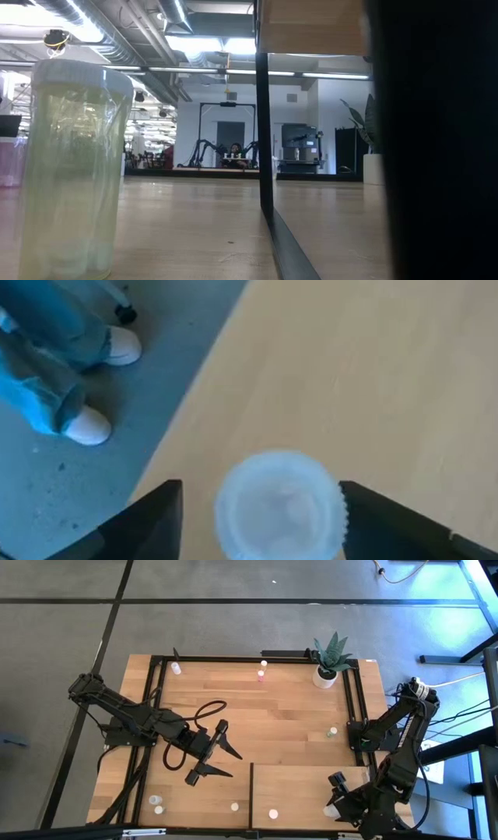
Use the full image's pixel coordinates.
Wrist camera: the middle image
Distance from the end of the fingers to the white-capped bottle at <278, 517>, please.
0.017 meters.

